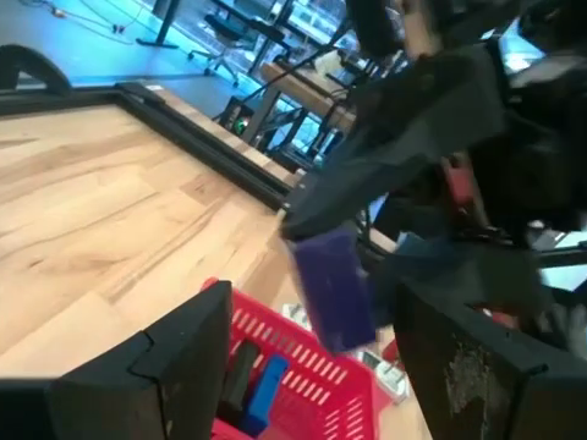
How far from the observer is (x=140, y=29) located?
13.762ft

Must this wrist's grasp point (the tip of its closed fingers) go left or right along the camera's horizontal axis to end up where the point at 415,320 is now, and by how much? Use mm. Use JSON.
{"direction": "right", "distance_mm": 21}

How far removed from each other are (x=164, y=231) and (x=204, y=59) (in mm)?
4625

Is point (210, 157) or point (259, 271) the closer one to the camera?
point (259, 271)

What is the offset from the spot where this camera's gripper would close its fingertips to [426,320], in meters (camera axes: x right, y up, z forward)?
(0.022, -0.002, -0.023)

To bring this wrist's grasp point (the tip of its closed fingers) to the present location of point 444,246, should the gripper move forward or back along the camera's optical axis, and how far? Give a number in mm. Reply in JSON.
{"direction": "forward", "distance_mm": 54}

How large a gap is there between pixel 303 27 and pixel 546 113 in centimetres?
443.9

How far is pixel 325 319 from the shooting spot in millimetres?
119

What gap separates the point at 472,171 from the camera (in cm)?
16.1

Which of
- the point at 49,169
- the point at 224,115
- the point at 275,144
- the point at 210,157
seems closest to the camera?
the point at 49,169

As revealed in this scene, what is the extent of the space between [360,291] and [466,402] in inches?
2.01

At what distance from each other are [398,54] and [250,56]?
465.2cm

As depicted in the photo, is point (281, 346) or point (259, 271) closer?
point (281, 346)

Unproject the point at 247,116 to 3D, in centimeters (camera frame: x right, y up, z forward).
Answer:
(-28.1, 62.7, 240.4)

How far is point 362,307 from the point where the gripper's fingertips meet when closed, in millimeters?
20

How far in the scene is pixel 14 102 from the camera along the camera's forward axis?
427 mm

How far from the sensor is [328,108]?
179.3cm

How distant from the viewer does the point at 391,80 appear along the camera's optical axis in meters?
0.151

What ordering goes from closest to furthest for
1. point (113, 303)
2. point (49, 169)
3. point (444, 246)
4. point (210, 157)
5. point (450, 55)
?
1. point (450, 55)
2. point (444, 246)
3. point (113, 303)
4. point (49, 169)
5. point (210, 157)

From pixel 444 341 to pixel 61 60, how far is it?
10.834 ft

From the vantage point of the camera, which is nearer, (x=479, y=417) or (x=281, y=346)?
(x=479, y=417)

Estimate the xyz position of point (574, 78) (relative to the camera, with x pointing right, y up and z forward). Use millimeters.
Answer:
(100, 50, 144)

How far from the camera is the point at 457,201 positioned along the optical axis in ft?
0.541

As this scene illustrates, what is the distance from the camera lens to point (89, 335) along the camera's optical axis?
0.273 m

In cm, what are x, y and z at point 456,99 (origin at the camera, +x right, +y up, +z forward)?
(5.3, 3.9, 12.9)

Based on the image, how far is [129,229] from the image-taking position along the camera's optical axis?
0.387 meters

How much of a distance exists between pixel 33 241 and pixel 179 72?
3.936 metres
